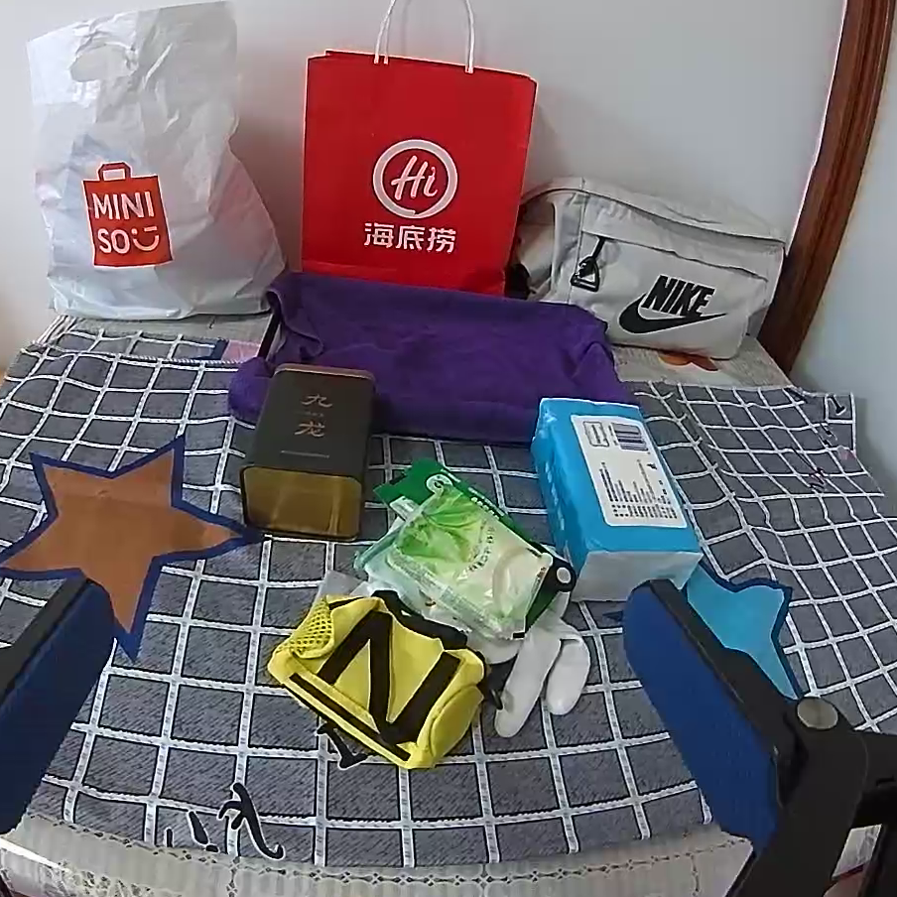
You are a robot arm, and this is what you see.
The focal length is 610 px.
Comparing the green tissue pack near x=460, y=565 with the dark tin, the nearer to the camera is the green tissue pack.
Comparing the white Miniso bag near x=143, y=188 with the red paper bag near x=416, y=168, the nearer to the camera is the white Miniso bag.
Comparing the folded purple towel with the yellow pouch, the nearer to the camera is the yellow pouch.
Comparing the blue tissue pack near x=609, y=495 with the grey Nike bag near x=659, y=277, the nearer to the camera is the blue tissue pack.
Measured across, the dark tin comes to eight centimetres.
